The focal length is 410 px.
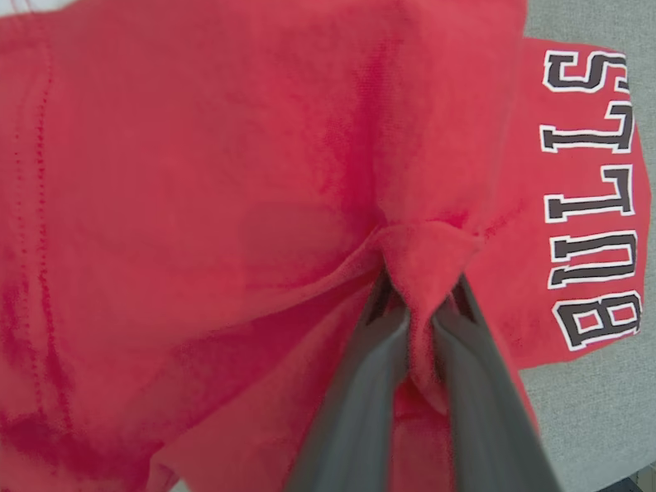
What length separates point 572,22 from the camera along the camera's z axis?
7.65 inches

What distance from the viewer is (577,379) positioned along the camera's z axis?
0.196 m

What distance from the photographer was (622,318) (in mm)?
194

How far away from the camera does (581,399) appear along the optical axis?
0.644 ft

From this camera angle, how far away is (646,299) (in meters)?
0.199

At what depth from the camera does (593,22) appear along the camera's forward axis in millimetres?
197

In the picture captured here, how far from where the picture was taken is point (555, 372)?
0.194m
